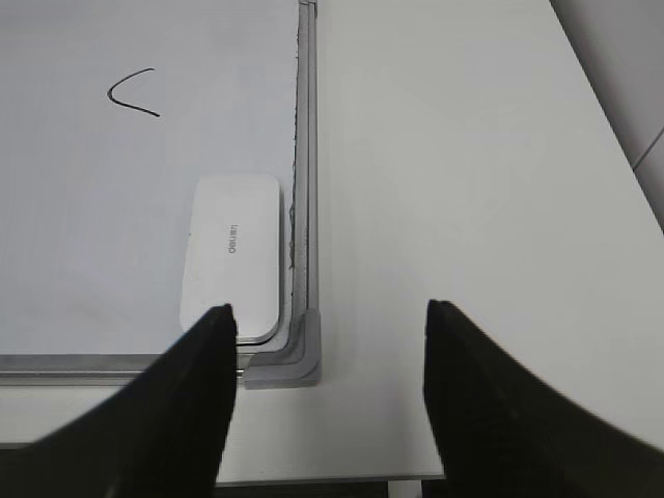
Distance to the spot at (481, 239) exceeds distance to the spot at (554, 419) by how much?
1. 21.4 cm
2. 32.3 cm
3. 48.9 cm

2. 32.3 cm

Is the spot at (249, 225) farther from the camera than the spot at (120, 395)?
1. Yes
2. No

1. Yes

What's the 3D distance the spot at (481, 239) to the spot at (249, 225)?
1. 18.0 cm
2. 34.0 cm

1. 18.0 cm

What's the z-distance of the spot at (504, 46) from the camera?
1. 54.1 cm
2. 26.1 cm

1. 54.1 cm

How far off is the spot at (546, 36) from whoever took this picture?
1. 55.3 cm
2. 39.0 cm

1. 55.3 cm

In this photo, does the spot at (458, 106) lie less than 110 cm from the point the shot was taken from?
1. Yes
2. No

1. Yes

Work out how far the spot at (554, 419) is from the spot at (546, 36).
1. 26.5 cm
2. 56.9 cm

2. 56.9 cm

